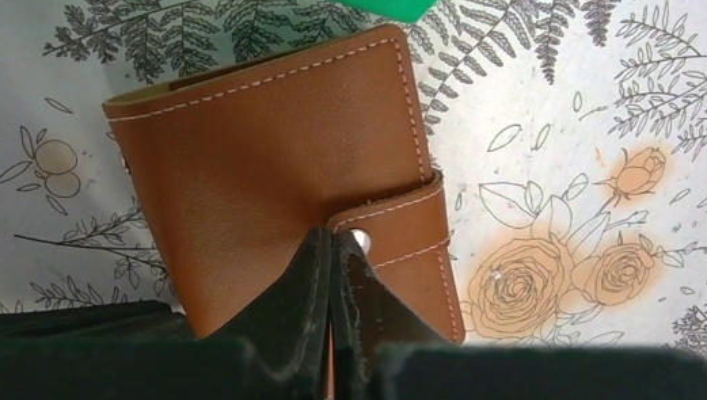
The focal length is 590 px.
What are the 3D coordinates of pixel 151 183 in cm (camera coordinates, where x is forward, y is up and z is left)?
(14.6, 0.4, 5.1)

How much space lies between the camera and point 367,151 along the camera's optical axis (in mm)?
155

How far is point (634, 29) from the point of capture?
0.588ft

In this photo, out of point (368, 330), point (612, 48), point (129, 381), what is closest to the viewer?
point (129, 381)

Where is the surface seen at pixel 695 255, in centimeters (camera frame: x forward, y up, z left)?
(22.5, -2.1, -12.9)

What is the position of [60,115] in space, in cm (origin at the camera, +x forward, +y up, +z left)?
(14.6, 2.1, 7.5)

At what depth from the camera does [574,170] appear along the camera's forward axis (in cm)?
19.4

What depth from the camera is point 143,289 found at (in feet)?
0.561

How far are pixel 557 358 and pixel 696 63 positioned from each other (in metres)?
0.192

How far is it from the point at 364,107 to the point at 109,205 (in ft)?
0.244

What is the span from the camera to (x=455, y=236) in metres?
0.193

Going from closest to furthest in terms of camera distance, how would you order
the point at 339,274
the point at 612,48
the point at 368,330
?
1. the point at 368,330
2. the point at 339,274
3. the point at 612,48

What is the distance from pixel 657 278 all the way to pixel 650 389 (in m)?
0.216

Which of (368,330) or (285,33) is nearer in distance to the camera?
(368,330)

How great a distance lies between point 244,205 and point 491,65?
82 mm

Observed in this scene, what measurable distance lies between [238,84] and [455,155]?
73 millimetres

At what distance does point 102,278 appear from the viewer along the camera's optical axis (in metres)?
0.166

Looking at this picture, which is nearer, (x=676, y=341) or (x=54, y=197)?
(x=54, y=197)

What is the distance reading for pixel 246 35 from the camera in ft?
0.492

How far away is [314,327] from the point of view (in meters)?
0.086

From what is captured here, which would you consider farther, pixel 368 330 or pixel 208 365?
pixel 368 330

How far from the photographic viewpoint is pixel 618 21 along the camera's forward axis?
0.176 metres

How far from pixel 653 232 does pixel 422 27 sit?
11.9 cm
